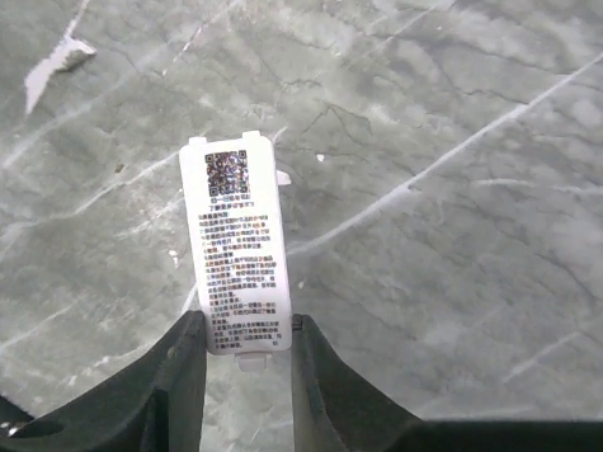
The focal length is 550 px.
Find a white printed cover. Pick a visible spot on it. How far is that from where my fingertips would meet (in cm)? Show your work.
Where the fingertips would meet: pixel (247, 322), depth ≈ 14.9 cm
White printed cover: pixel (235, 243), depth ≈ 14.0 cm
Forward = object depth - fingertip depth = 14.0 - 14.9 = -0.9 cm
Right of the fingertips ≈ -0.3 cm
Down from the fingertips ≈ -2.1 cm
Straight-line distance = sqrt(forward^2 + right^2 + down^2) = sqrt((-0.9)^2 + (-0.3)^2 + (-2.1)^2) = 2.3 cm
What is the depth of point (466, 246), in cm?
18.4
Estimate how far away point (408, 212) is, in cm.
18.3
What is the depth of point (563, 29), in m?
0.165
